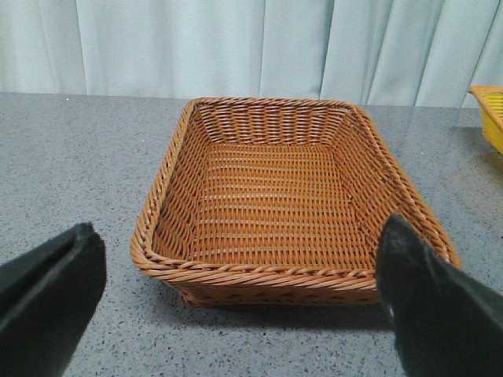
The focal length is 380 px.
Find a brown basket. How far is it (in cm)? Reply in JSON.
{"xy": [267, 287], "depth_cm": 25.7}
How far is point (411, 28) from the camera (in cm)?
67.8
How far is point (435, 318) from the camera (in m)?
0.080
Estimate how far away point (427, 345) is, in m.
0.082
